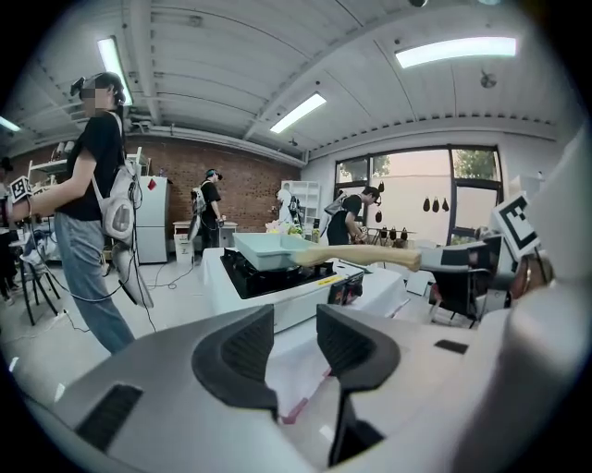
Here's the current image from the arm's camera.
Question: Does the camera see the surface at (273, 203) from a shorter distance than the surface at (289, 274)?
Answer: no

Question: Does the camera see the surface at (211, 239) from a shorter distance than the surface at (393, 213)?
Answer: yes

Question: Does the camera see the surface at (415, 314) from a shorter distance than the surface at (192, 184)?
Answer: yes

Question: Tell me how far into the scene the surface at (382, 169) sits, measured from the camera.
Answer: 2.61 m or so.

Question: What's the as-the-crow-flies distance from the surface at (211, 239) to the surface at (382, 169)?
Answer: About 3.65 m apart.

